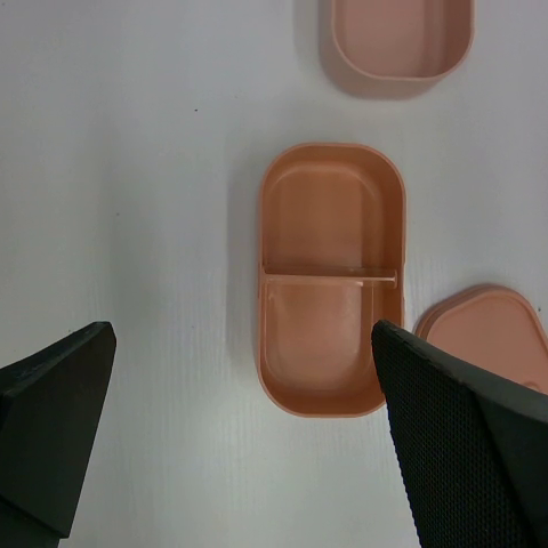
how long is the divided lunch box tray at [332, 280] actually, not in the image
(in centimetres) Digits only.
=> 19
Can you estimate how wide the divided lunch box tray at [332, 280] actually is (centimetres)? Digits only.
=> 10
Depth to the divided lunch box tray at [332, 280], please. (in centimetres) Digits only.
=> 33
